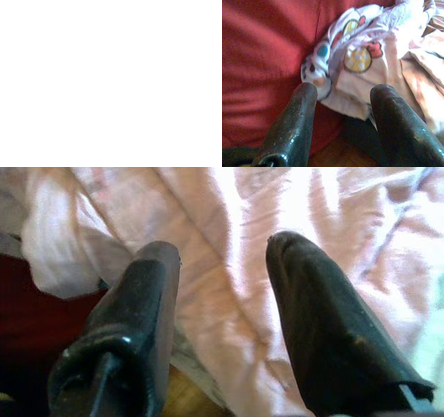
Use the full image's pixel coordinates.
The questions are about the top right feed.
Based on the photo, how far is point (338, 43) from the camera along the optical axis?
0.328m

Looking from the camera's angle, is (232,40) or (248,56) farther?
(248,56)

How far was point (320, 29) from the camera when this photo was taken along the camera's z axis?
325 mm

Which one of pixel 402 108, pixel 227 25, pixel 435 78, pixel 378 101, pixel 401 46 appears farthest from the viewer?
pixel 401 46

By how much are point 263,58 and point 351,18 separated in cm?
23.8

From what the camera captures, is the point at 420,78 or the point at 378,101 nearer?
the point at 378,101

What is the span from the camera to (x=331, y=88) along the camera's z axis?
1.054 feet

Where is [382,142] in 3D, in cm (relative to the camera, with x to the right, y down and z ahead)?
(3.0, 3.6, 8.3)

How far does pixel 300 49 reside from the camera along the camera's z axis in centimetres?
30.2

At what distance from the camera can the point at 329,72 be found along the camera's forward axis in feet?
1.046

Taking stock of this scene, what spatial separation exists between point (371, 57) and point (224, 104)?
0.951 ft

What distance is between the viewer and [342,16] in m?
0.347

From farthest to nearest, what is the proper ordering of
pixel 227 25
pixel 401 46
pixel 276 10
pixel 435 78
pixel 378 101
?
pixel 401 46, pixel 435 78, pixel 276 10, pixel 227 25, pixel 378 101

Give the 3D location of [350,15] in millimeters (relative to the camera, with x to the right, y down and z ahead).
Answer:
(46, -175, 357)

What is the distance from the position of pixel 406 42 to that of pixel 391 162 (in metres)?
0.309

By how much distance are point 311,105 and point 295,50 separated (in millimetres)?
235

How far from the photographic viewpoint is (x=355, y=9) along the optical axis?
1.269 ft

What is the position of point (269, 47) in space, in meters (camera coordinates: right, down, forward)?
(-0.103, -0.058, 0.227)

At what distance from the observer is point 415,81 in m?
0.264

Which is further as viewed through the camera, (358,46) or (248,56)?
(358,46)

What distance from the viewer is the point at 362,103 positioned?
0.320 m

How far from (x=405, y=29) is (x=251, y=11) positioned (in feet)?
1.131

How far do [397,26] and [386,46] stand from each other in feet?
0.308
